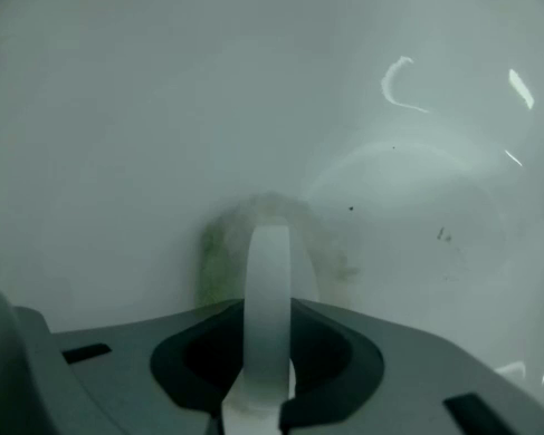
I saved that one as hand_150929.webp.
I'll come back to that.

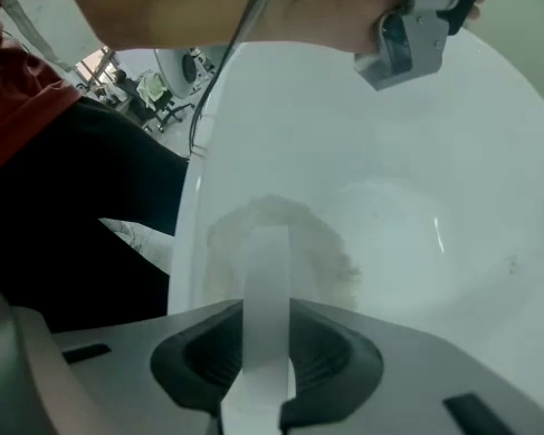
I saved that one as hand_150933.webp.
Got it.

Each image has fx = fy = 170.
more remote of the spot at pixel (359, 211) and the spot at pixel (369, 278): spot at pixel (359, 211)
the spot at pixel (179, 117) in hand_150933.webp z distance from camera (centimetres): 237.6
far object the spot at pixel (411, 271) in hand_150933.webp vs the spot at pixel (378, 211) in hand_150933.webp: spot at pixel (378, 211) in hand_150933.webp
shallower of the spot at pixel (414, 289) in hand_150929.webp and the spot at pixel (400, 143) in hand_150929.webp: spot at pixel (414, 289) in hand_150929.webp
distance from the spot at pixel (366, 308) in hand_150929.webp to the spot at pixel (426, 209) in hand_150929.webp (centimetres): 13.2
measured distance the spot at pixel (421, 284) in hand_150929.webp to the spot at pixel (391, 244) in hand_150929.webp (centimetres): 5.9
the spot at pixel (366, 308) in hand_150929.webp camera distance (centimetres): 14.7
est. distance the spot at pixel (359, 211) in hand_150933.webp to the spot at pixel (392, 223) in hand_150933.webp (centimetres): 12.9
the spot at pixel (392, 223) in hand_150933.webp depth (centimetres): 52.2
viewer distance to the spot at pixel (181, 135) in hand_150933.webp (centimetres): 213.2
